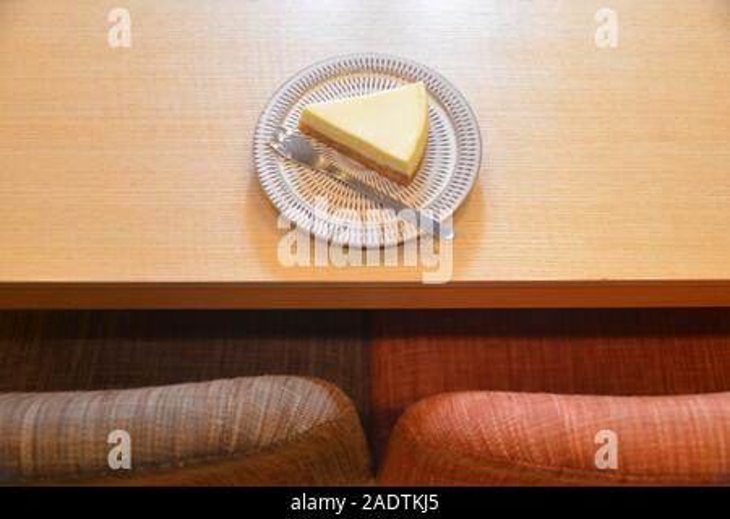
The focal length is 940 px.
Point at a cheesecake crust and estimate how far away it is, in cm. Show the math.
Pixel: (360, 158)
Edge pixels: (299, 127), (412, 179)
Size in the image = √((412 - 299)² + (179 - 127)²) = 124 px
Physical size ≈ 9.7 cm
Distance from the camera = focal length · physical size / size in the image = 940 · 9.7 / 124 = 73.5 cm
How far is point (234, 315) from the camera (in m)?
0.86
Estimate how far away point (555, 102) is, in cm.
77.1
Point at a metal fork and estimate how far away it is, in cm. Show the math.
Pixel: (341, 174)
Edge pixels: (274, 137), (453, 237)
Size in the image = √((453 - 274)² + (237 - 137)²) = 205 px
Physical size ≈ 16.0 cm
Distance from the camera = focal length · physical size / size in the image = 940 · 16.0 / 205 = 73.4 cm
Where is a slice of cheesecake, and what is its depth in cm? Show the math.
Pixel: (375, 128)
Edge pixels: (299, 120), (427, 135)
Size in the image = √((427 - 299)² + (135 - 120)²) = 129 px
Physical size ≈ 9.9 cm
Distance from the camera = focal length · physical size / size in the image = 940 · 9.9 / 129 = 72.1 cm
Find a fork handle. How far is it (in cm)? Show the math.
Pixel: (390, 201)
Edge pixels: (325, 166), (453, 237)
Size in the image = √((453 - 325)² + (237 - 166)²) = 146 px
Physical size ≈ 11.3 cm
Distance from the camera = focal length · physical size / size in the image = 940 · 11.3 / 146 = 72.8 cm
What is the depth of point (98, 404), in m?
0.60
